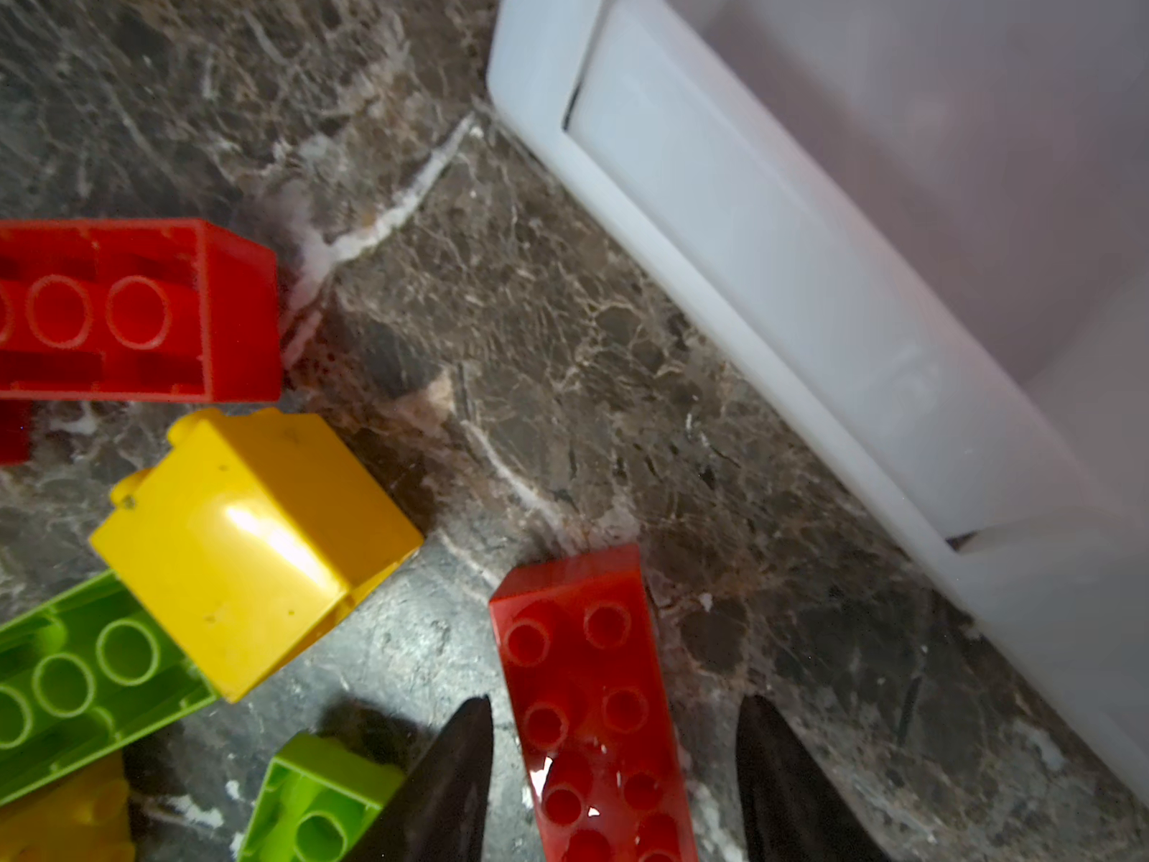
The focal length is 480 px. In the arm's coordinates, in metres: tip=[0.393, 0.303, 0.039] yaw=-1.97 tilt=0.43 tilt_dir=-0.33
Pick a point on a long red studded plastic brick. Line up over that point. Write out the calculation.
Long red studded plastic brick: at (591, 717)
Where the gripper would land: (613, 716)
Offset right in the image ≈ -0.005 m
Offset up in the image ≈ -0.002 m
Image right, in the arm's axes = (cos(yaw), sin(yaw)) = (cos(-1.97), sin(-1.97)) = (-0.389, -0.921)
Image up, in the arm's axes = (-sin(yaw), cos(yaw)) = (0.921, -0.389)
Move = offset right × image right + offset up × image up = -0.005 × (-0.389, -0.921) + (-0.002) × (0.921, -0.389) = (0.000, 0.005) m
Goal = tip + move = (0.393, 0.303) + (0.000, 0.005) = (0.393, 0.308) m
Distance to move = √(0.000² + 0.005²) = 0.005 m
Lined up to begin with (within 0.02 m)? 0.005 < 0.02, so yes
